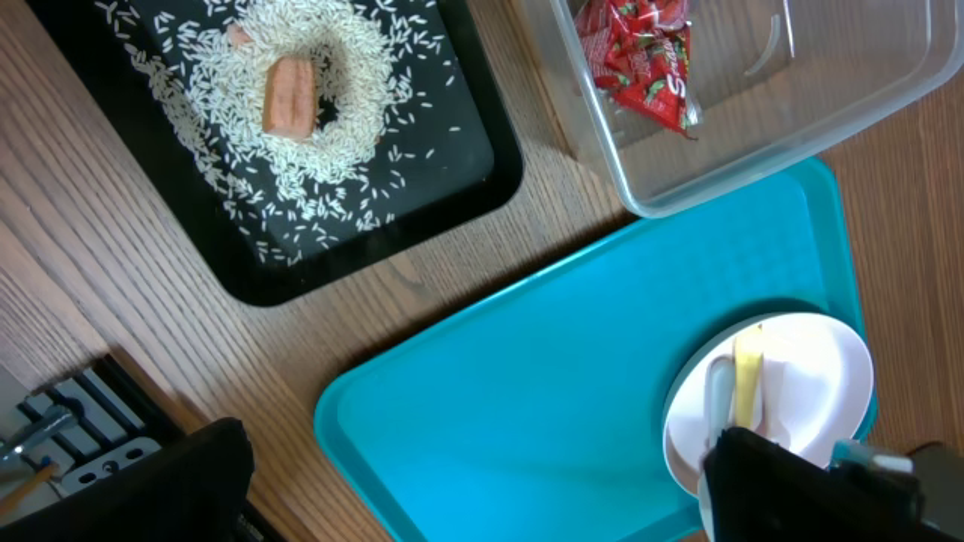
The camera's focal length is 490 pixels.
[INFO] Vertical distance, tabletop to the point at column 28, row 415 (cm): 2
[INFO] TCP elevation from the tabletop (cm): 24
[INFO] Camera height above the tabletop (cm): 32
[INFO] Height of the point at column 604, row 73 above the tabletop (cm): 7
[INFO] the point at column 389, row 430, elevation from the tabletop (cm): 0
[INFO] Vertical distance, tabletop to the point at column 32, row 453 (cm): 2
